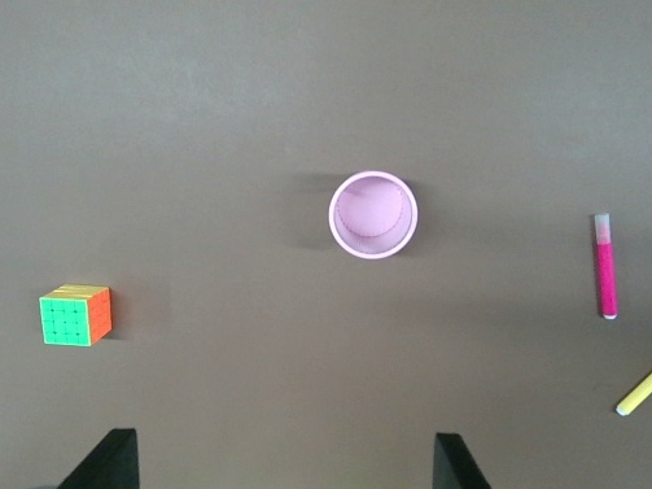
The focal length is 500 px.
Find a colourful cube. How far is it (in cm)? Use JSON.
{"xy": [75, 317], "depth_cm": 60.6}
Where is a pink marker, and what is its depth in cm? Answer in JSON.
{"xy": [605, 265], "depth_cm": 59.1}
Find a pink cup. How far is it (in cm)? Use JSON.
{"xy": [375, 214], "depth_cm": 59.6}
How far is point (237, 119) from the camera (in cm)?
58.9
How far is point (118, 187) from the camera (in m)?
0.62
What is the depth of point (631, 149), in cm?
56.6
